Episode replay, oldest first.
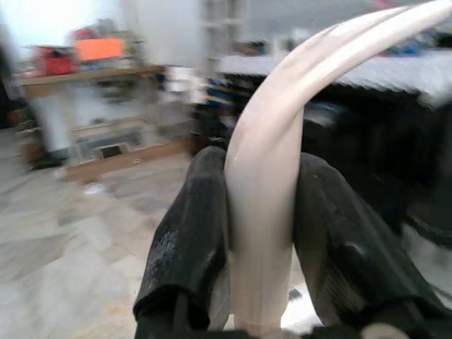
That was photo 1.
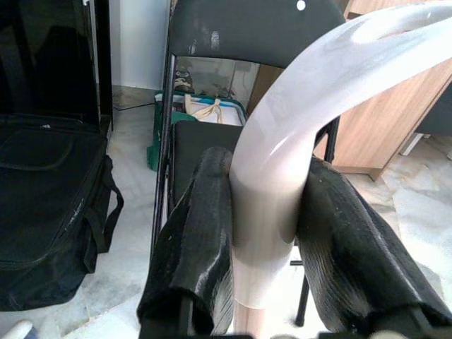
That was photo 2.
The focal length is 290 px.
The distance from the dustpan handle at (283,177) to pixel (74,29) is 951 mm.
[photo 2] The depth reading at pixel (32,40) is 813 mm.
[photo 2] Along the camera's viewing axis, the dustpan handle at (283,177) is 67 mm out.
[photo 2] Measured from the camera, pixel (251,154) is 68 mm away.
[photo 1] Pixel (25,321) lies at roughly 957 mm from the camera.
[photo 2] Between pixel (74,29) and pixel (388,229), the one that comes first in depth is pixel (388,229).
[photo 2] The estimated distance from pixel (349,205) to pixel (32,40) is 1020 mm.
